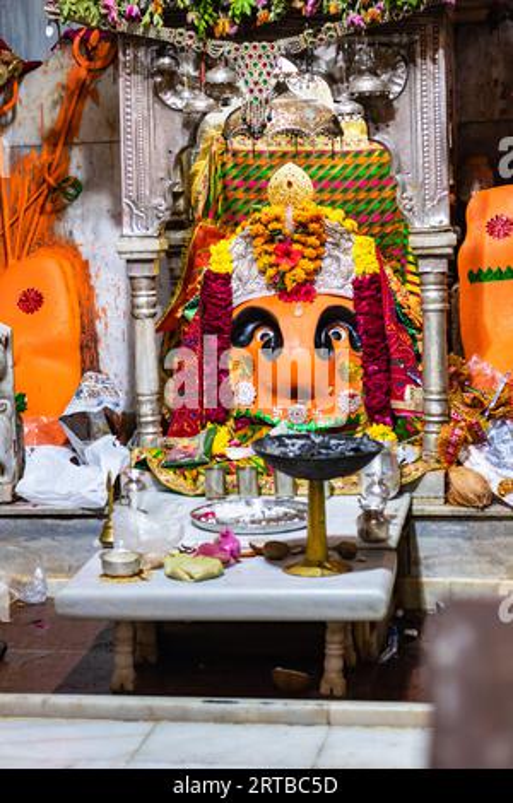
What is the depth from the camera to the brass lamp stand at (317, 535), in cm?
559.4
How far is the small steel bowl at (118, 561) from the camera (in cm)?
552.0
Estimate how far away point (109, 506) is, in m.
6.06
